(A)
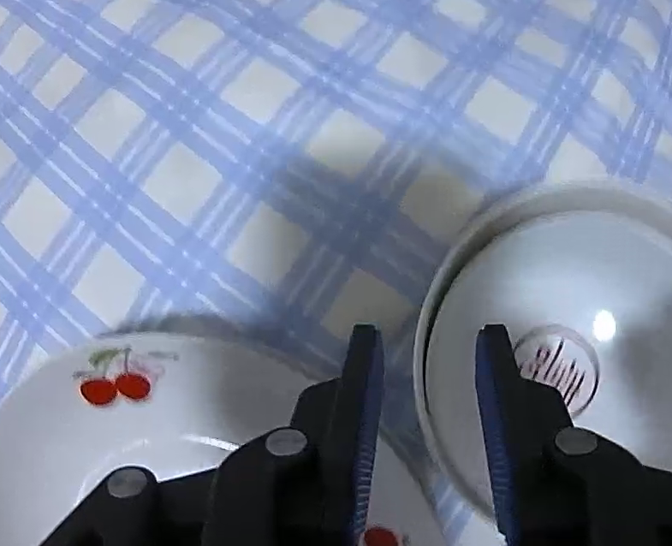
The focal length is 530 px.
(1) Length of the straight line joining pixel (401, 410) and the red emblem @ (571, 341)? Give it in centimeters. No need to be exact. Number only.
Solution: 7
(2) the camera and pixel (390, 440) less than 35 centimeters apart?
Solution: yes
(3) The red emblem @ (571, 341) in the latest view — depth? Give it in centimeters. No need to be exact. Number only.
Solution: 17
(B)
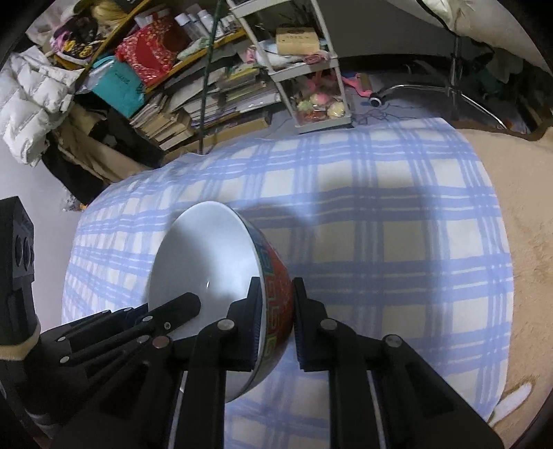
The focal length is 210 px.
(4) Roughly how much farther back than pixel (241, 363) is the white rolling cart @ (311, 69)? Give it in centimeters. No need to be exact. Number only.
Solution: 39
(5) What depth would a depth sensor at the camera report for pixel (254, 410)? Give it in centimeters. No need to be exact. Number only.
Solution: 11
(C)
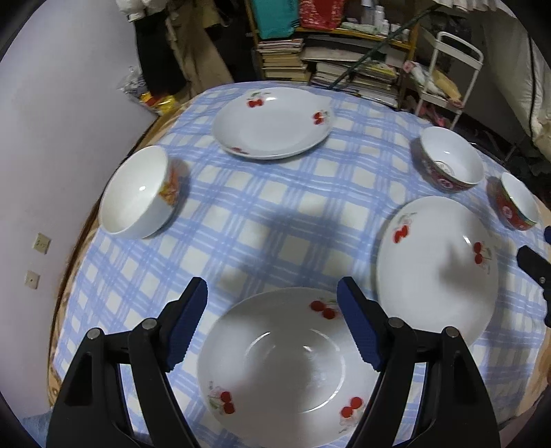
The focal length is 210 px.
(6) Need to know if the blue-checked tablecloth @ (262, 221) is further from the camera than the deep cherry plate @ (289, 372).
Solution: yes
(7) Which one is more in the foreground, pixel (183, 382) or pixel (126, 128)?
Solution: pixel (183, 382)
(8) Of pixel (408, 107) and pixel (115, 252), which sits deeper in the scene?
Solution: pixel (408, 107)
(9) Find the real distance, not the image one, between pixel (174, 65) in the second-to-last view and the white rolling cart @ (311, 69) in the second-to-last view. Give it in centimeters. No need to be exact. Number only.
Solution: 52
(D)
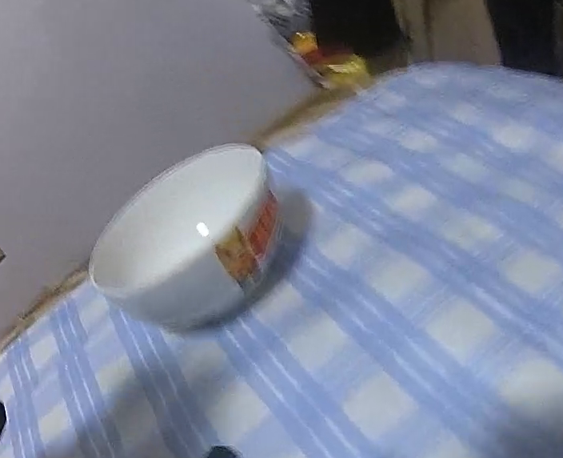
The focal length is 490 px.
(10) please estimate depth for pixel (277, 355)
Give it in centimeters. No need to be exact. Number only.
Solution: 26
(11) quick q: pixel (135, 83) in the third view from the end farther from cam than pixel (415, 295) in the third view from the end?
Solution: yes
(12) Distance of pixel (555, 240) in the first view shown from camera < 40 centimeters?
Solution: yes
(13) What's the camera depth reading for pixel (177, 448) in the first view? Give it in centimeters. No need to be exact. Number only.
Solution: 20
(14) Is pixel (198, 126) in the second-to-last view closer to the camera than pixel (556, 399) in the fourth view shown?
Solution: no
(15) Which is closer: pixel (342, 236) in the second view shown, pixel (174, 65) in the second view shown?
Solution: pixel (342, 236) in the second view shown
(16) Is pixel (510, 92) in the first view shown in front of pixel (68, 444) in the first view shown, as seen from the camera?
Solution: no
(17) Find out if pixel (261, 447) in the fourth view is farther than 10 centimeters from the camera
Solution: yes
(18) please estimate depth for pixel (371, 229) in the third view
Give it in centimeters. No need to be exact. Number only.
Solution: 22
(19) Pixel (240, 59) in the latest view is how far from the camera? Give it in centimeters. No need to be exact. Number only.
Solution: 117
